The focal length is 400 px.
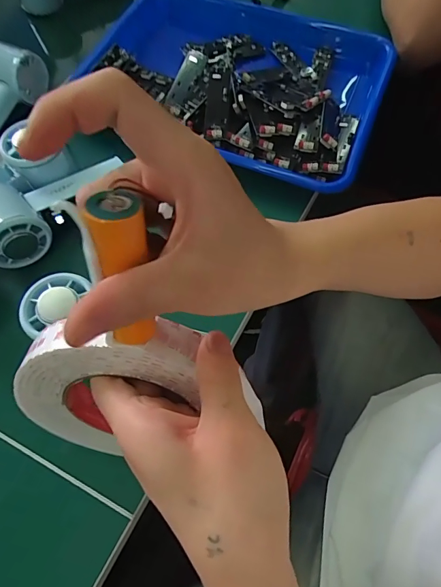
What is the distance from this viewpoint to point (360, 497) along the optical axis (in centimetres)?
39.4

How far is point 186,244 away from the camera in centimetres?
16.6

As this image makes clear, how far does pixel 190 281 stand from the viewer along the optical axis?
17.0 cm

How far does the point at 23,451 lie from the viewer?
32.0 centimetres

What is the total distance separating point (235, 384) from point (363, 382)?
38.1 centimetres

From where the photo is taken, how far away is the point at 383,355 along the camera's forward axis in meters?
0.529

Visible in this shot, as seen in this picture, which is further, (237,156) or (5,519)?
(237,156)

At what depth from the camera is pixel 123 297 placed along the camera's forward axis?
15.3 centimetres

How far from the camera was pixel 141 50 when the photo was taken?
0.505 meters

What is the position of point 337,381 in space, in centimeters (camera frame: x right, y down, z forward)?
(16.2, 12.2, 53.7)

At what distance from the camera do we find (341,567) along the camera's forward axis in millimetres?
368

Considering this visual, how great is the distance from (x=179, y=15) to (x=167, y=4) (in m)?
0.019

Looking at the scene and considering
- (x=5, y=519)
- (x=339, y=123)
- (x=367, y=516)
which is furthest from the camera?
(x=339, y=123)

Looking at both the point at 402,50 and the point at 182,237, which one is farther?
the point at 402,50

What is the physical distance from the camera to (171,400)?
22.2cm

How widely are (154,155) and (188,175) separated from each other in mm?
14

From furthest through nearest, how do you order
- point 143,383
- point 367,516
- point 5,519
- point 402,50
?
point 402,50 → point 367,516 → point 5,519 → point 143,383

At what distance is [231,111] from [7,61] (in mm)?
255

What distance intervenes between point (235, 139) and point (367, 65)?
225 millimetres

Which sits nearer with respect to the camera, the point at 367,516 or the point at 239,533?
the point at 239,533

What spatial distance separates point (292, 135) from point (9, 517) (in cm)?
42.0

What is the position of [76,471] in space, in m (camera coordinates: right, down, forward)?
(-0.111, 0.138, 0.316)

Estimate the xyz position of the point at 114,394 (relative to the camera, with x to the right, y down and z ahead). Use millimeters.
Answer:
(-52, 51, 202)
